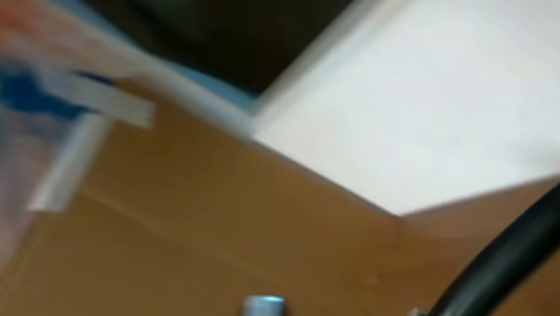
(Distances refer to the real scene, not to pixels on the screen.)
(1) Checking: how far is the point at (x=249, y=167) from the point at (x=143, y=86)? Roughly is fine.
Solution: Approximately 237 mm.
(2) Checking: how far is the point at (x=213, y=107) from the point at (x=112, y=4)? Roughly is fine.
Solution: Approximately 242 mm.
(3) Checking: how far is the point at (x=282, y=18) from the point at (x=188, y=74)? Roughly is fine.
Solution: Approximately 306 mm.
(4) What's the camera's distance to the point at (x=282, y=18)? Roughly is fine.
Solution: Approximately 833 mm.
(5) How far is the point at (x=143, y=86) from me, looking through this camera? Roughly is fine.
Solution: Approximately 1047 mm.
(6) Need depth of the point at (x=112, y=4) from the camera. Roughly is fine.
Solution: Approximately 995 mm.
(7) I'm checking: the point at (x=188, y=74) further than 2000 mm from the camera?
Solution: No.
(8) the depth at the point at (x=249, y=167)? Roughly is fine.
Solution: Approximately 1091 mm.
